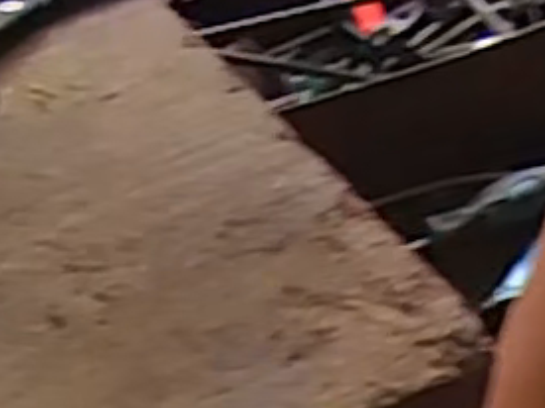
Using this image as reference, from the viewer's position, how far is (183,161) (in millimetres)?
476

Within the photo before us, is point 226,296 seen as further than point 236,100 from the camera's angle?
No

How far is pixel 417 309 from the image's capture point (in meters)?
0.423

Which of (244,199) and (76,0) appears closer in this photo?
(244,199)

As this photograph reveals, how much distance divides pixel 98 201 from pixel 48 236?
0.027 meters

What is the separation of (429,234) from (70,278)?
1.498 ft

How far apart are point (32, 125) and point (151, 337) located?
0.438 ft

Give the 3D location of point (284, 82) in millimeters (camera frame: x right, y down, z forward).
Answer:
(9, -95, 913)

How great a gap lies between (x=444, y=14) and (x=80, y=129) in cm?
54.5

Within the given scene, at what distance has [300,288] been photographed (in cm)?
42.8

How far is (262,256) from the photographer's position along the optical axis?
43.9 centimetres

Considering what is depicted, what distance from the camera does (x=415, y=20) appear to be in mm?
978

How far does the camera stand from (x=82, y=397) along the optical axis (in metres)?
0.389

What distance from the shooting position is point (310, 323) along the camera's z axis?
41.6 cm

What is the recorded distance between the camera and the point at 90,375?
0.396m

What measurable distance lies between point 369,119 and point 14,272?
1.585 ft

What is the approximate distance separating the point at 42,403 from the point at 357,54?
596 millimetres

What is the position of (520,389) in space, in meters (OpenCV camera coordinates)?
(0.101, 0.077, 0.497)

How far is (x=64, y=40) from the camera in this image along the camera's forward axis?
21.12 inches

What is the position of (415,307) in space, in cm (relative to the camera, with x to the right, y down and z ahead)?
(5.0, 3.7, 42.3)
